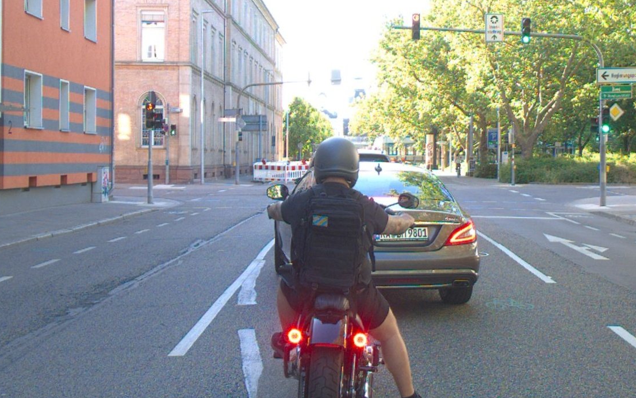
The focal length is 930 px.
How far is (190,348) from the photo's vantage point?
7.68m

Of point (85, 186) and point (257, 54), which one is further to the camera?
point (257, 54)

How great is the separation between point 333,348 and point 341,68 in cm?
4788

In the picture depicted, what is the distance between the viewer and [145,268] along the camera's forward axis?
13.5 metres

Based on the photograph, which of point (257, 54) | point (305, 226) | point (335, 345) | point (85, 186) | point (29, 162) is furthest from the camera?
point (257, 54)

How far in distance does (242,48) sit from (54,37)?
41.5 m

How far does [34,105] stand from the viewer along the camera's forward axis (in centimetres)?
2491

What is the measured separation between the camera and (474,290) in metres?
9.52

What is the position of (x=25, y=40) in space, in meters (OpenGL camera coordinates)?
(-7.27, 3.78, -23.55)

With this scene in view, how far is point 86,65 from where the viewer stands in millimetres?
28657

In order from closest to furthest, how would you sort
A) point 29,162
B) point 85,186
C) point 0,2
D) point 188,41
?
point 0,2 → point 29,162 → point 85,186 → point 188,41

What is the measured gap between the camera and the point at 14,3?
74.6ft

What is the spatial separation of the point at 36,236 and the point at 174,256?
14.9 feet

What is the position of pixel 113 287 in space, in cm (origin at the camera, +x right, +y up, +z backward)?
(-248, -102, -1154)

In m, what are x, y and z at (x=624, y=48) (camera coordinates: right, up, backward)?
(16.38, 7.64, -48.44)

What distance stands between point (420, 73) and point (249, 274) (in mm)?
64742

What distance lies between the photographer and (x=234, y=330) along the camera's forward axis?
8.35m

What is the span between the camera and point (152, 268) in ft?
43.8

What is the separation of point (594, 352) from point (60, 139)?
21356mm

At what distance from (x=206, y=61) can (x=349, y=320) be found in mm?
50379

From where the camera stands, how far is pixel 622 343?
25.2 ft

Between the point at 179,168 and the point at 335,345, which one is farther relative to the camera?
the point at 179,168

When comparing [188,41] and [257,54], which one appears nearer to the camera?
[188,41]
